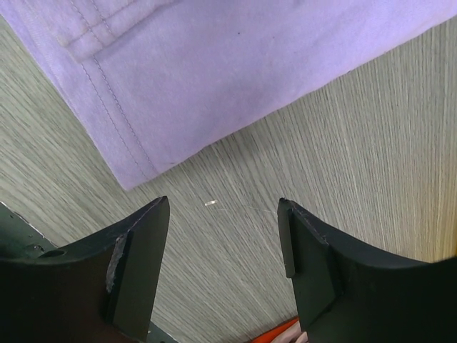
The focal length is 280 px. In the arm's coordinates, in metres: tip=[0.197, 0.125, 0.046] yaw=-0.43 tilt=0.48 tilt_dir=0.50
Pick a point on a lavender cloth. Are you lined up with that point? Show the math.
Lavender cloth: pixel (161, 78)
Where the gripper would land: (208, 174)
Offset right in the image ≈ -0.025 m
Offset up in the image ≈ 0.061 m
Image right, in the arm's axes = (cos(yaw), sin(yaw)) = (cos(-0.43), sin(-0.43)) = (0.909, -0.417)
Image up, in the arm's axes = (-sin(yaw), cos(yaw)) = (0.417, 0.909)
Move = offset right × image right + offset up × image up = -0.025 × (0.909, -0.417) + 0.061 × (0.417, 0.909) = (0.003, 0.066) m
Goal = tip + move = (0.197, 0.125) + (0.003, 0.066) = (0.200, 0.191) m
Length of the move = √(0.003² + 0.066²) = 0.066 m
Lined up (within 0.02 m)? 0.066 ≥ 0.02, so no
